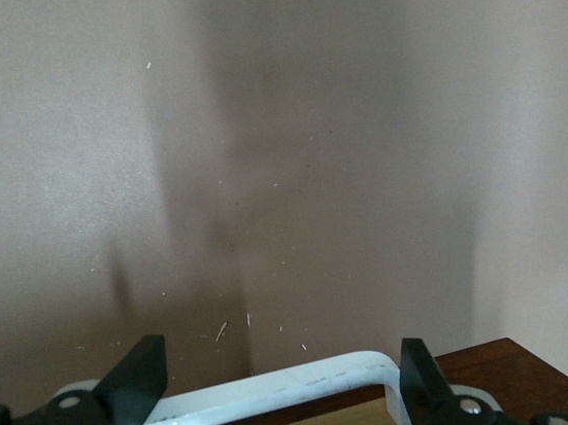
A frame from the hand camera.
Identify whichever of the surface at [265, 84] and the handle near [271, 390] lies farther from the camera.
The surface at [265, 84]
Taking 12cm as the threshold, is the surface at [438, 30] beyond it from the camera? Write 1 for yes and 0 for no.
1
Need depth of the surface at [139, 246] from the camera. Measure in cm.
Approx. 26.0cm
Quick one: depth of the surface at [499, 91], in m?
Approx. 0.285m
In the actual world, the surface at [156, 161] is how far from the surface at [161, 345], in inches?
Approx. 5.4in
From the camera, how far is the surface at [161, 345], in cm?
Approx. 14.4cm
